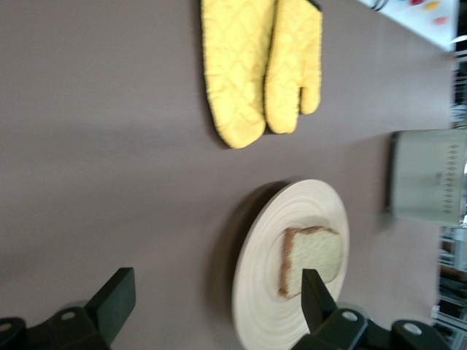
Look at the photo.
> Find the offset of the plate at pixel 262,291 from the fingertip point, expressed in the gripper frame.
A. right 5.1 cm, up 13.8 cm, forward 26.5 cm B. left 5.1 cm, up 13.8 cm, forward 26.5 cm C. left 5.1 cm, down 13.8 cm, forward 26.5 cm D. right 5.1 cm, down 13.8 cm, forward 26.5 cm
D. right 5.1 cm, down 13.8 cm, forward 26.5 cm
